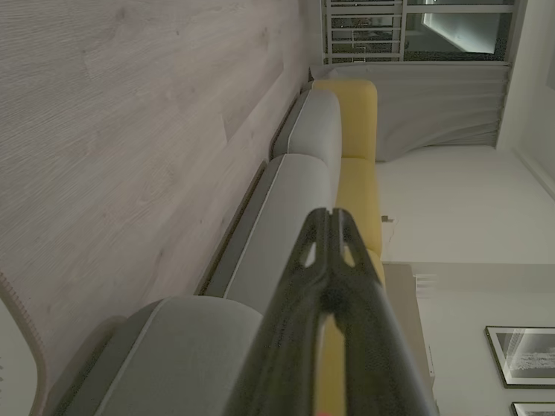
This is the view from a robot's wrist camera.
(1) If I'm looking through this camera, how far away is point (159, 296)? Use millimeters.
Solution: Around 975 mm.
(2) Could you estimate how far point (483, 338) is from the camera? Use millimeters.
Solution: That's 2166 mm.
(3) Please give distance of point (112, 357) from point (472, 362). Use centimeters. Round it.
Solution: Roughly 209 cm in a straight line.
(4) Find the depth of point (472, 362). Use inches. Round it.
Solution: I'd estimate 81 in.
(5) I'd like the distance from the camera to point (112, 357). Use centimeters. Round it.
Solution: 67 cm or so.
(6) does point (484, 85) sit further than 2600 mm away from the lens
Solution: Yes
